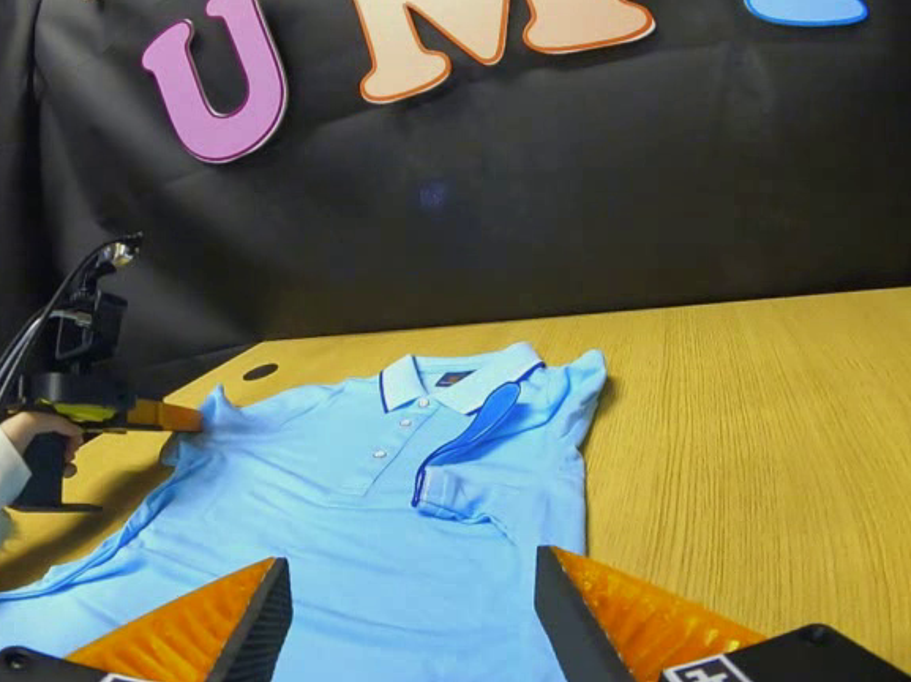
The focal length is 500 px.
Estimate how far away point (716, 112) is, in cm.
41.9
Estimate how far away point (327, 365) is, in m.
0.65
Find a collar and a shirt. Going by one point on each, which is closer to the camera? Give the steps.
Collar: at (493, 368), depth: about 50.0 cm
Shirt: at (395, 479), depth: about 35.9 cm
Depths: 35.9 < 50.0
Closer: shirt
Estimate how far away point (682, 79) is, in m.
0.42
